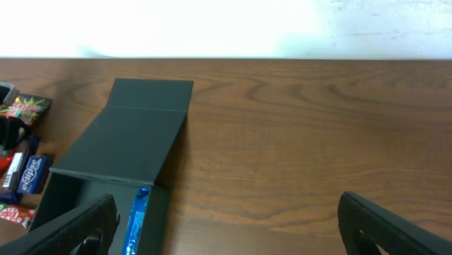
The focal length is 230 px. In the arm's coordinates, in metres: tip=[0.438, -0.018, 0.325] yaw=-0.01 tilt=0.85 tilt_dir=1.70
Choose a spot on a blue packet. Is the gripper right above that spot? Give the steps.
Blue packet: pixel (140, 200)
Where the gripper would land: (253, 223)
Error right in the picture ≈ -0.194 m
Error up in the picture ≈ 0.034 m
Picture right, in the arm's axes = (cos(yaw), sin(yaw)) = (cos(-0.01), sin(-0.01)) = (1.000, -0.010)
Picture up, in the arm's axes = (-sin(yaw), cos(yaw)) = (0.010, 1.000)
Move = error right × picture right + error up × picture up = -0.194 × (1.000, -0.010) + 0.034 × (0.010, 1.000) = (-0.194, 0.036) m
New position = tip + move = (0.438, -0.018) + (-0.194, 0.036) = (0.244, 0.018) m
Distance to move = √((-0.194)² + 0.036²) = 0.197 m
Lined up (within 0.02 m)? 0.197 ≥ 0.02, so no
